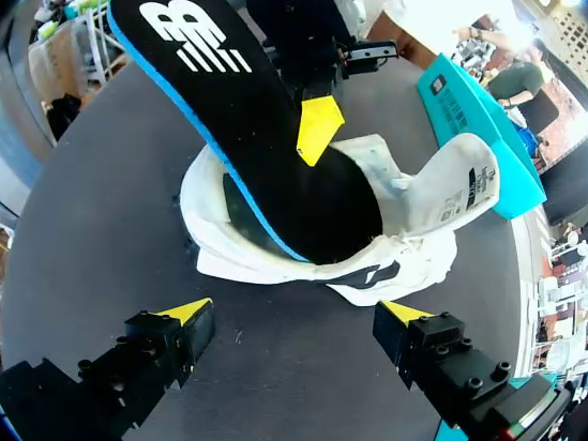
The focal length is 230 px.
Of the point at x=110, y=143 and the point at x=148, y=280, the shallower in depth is the point at x=148, y=280.
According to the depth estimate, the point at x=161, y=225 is 0.192 metres from the camera.
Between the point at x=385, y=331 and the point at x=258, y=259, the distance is 0.080 metres.
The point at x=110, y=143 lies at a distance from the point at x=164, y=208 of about 0.134 metres.
